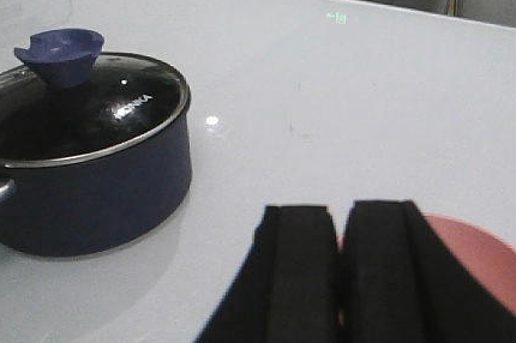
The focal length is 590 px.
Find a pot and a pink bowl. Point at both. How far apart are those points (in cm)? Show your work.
Pot: at (70, 139), depth: about 40.1 cm
Pink bowl: at (496, 265), depth: about 36.9 cm
Offset in the image plane: about 28.8 cm
Depth offset = 40.1 - 36.9 = 3.2 cm
Total distance = sqrt(offset in the image plane^2 + depth offset^2) = sqrt(28.8^2 + 3.2^2) = 29.0 cm
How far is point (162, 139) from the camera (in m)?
0.425
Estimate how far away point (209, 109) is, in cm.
62.9
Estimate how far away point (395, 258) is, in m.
0.099
